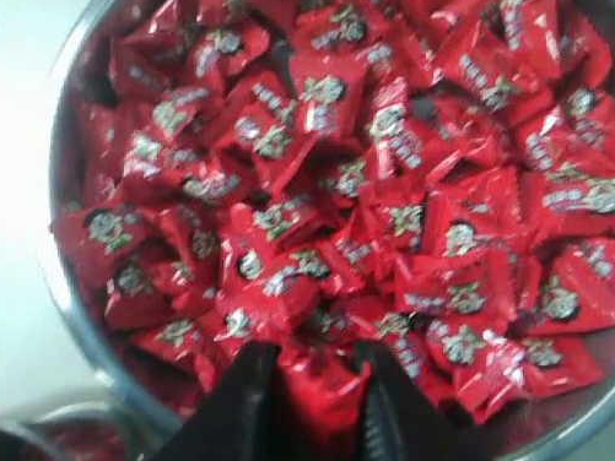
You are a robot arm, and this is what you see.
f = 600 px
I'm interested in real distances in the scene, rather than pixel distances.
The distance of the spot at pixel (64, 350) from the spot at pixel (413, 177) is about 16.2cm.
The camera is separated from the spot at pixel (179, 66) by 25.6cm.
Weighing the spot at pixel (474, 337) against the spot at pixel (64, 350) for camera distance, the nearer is the spot at pixel (474, 337).
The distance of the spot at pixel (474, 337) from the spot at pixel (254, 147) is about 10.7cm.
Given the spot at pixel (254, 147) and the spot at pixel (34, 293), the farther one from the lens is the spot at pixel (34, 293).
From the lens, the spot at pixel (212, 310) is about 23.7cm away.
